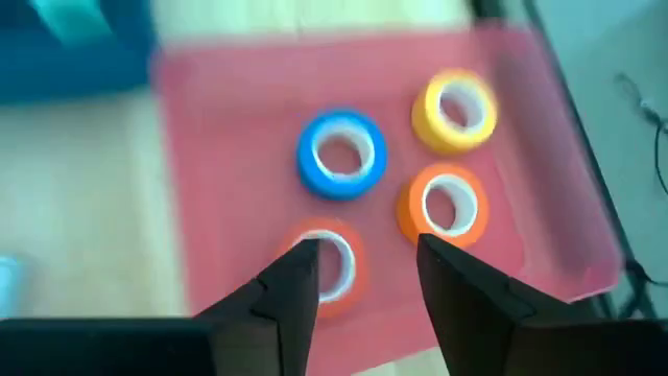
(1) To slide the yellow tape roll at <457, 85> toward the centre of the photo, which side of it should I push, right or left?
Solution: Right
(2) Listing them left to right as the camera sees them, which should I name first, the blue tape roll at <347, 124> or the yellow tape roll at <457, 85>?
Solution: The blue tape roll
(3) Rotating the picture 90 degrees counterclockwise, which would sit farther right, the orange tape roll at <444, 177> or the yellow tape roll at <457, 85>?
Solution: The orange tape roll
